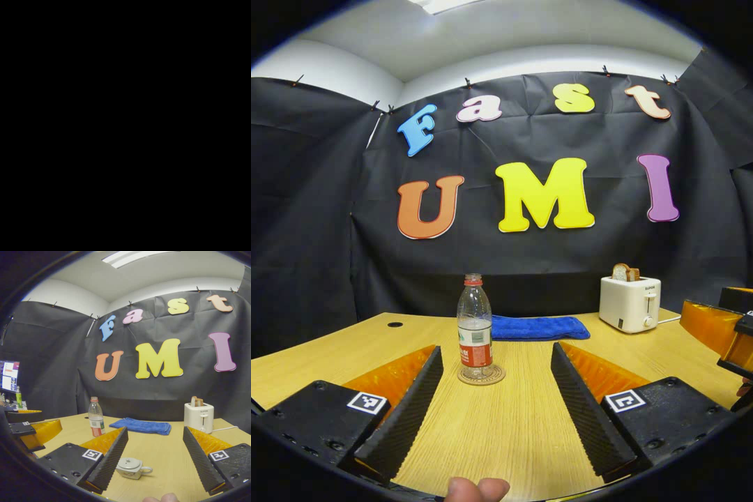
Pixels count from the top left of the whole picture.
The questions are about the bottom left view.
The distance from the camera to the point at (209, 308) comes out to 0.557 m.
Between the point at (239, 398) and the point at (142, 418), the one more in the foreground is the point at (239, 398).
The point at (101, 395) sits 0.963 m from the camera.
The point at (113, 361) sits 0.988 m from the camera.
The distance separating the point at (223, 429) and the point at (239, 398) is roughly 0.268 m.
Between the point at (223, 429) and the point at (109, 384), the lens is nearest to the point at (223, 429).
